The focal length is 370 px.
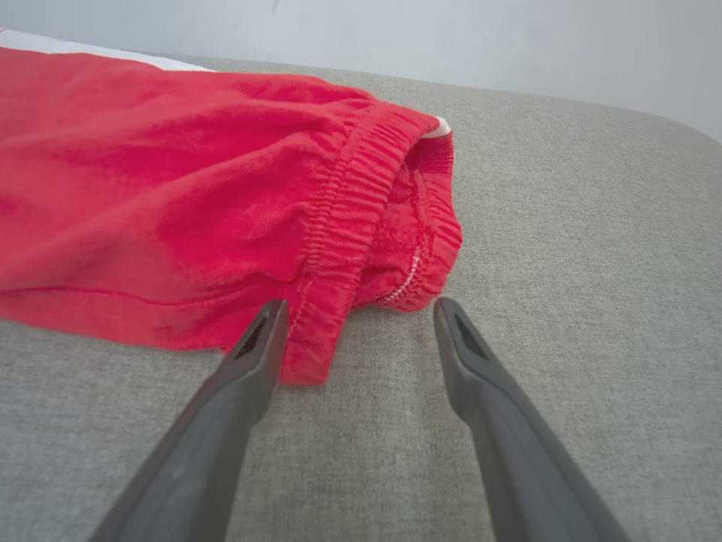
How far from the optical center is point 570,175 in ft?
0.66

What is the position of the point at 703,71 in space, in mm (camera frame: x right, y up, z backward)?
(395, 231, -394)

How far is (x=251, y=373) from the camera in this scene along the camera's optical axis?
7.9 centimetres

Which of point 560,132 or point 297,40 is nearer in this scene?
point 560,132

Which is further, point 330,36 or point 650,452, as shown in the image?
point 330,36

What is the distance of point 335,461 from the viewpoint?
0.10m

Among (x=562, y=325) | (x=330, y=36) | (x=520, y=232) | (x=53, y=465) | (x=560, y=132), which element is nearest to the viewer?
(x=53, y=465)

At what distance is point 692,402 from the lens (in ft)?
0.39

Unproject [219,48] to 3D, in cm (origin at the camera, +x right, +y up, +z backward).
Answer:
(-15.4, 24.4, -40.1)

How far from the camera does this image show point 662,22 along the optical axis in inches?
14.20

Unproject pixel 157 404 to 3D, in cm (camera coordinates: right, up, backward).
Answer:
(-5.6, -3.7, -10.2)

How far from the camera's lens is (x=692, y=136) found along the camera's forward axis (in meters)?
0.28

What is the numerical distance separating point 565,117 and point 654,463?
0.781 ft

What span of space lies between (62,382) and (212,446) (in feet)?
0.23

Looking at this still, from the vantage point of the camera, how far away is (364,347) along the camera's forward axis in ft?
0.39

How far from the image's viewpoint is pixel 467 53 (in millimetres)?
395

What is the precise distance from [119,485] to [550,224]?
0.18 metres

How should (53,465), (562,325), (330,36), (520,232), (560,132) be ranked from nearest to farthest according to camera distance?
(53,465), (562,325), (520,232), (560,132), (330,36)

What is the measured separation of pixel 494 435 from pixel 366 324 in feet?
0.21

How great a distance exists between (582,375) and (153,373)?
136 millimetres

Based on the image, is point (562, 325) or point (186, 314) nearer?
point (186, 314)

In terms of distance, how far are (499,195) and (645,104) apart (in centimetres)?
41.1

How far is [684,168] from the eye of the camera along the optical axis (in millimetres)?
233
